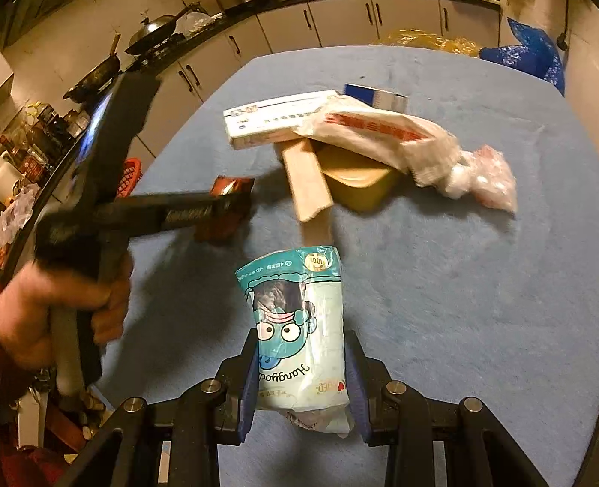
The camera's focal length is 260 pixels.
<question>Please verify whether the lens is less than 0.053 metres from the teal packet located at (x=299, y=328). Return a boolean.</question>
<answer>False</answer>
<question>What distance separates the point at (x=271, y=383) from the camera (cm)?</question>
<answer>9.3 centimetres</answer>
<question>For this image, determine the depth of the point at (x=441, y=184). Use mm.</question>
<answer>182 millimetres</answer>
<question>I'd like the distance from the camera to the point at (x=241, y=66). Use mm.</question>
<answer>1269 millimetres</answer>
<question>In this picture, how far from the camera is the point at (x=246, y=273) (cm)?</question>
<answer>12.1 centimetres</answer>
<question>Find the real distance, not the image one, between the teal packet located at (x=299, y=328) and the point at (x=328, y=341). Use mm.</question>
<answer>13 millimetres</answer>
